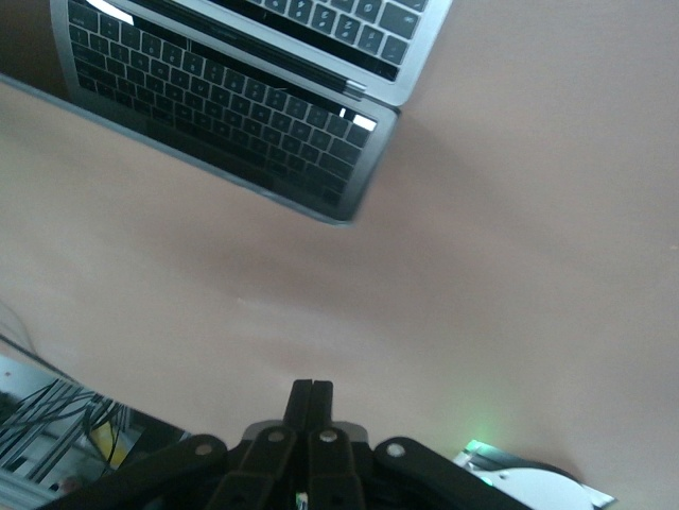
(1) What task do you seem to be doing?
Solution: Unclear; possibly approaching a laptop on a table
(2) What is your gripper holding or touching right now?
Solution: Nothing that can be seen
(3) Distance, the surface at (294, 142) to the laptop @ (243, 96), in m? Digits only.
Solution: 0.056
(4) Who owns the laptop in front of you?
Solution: I can't tell from the photo who owns the laptop.
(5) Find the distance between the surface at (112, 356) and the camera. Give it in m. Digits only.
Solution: 0.553
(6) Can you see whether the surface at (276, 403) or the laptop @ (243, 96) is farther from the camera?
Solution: surface at (276, 403)
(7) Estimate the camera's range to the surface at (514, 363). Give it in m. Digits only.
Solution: 0.433
